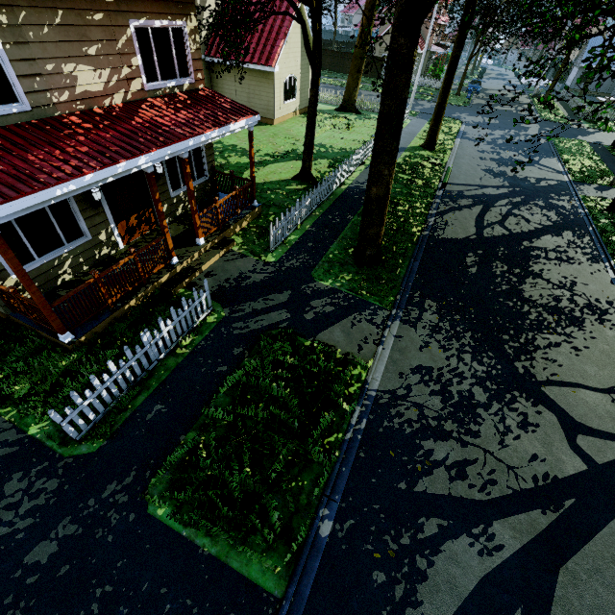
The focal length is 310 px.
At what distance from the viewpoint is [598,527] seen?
215 inches

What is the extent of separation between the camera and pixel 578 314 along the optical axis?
962 cm

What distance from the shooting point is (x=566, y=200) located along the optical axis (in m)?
16.3

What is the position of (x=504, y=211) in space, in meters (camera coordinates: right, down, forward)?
(9.37, -4.56, 14.66)

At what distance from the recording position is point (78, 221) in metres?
7.89

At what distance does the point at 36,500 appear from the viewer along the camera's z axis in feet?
16.4

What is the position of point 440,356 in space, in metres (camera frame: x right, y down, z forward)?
(3.46, 1.26, 8.00)

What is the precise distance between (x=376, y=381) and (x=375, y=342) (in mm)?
1210

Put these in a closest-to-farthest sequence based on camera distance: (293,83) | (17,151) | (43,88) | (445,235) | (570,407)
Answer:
(17,151) < (43,88) < (570,407) < (445,235) < (293,83)

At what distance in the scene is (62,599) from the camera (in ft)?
13.9

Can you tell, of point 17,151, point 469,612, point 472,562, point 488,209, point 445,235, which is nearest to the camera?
point 469,612

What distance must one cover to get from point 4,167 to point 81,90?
3028 millimetres

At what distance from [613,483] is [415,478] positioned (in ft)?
12.9

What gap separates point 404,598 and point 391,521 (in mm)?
961

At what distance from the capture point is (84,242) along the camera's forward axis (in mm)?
8195

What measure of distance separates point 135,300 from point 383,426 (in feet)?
22.2

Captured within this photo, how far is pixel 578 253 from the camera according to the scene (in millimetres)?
12375

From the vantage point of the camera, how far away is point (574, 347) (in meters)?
8.58

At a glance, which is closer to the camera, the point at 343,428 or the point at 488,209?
the point at 343,428

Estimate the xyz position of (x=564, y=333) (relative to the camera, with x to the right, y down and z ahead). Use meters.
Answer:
(7.47, 0.77, 8.94)

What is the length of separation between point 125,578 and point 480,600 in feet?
17.3

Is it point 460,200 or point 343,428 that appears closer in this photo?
point 343,428

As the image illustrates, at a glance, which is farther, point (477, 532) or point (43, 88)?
point (43, 88)
